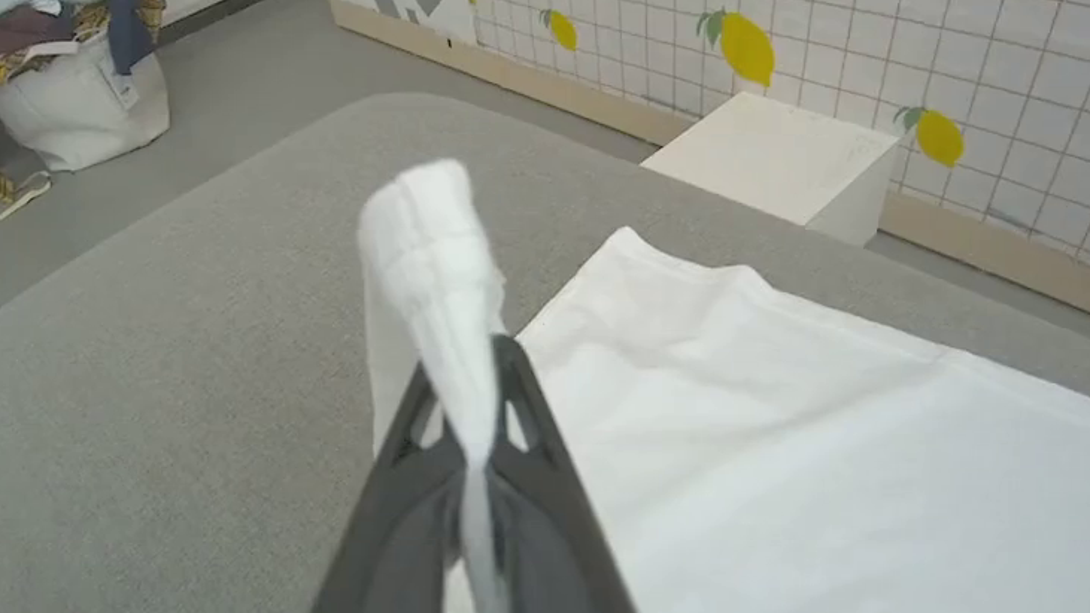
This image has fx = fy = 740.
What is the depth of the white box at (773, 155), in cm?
88.8
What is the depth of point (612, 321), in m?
0.426
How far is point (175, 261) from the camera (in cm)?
57.3
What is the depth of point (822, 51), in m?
0.898
